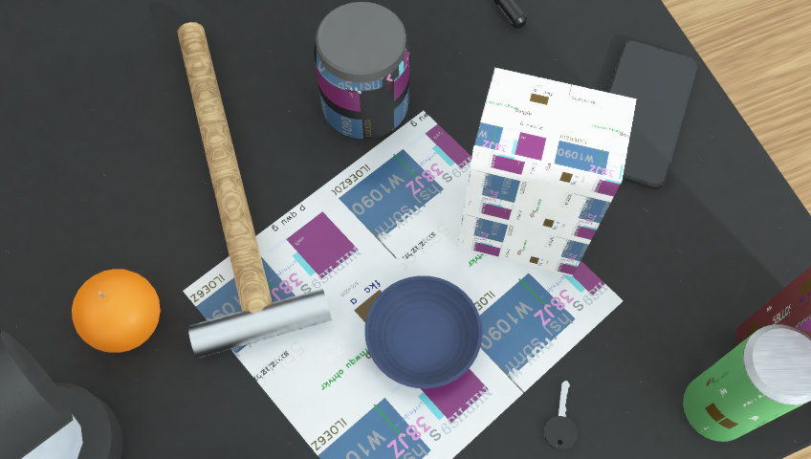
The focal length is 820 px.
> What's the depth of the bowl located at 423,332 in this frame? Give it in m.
About 0.668 m.
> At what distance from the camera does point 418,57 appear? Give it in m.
About 0.788 m.
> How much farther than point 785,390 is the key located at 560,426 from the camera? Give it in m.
About 0.119 m.
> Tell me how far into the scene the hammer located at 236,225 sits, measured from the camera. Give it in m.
About 0.684 m.
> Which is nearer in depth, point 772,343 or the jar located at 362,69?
Point 772,343.
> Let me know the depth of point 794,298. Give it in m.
About 0.570 m.
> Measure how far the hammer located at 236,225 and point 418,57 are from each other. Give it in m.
About 0.245 m.
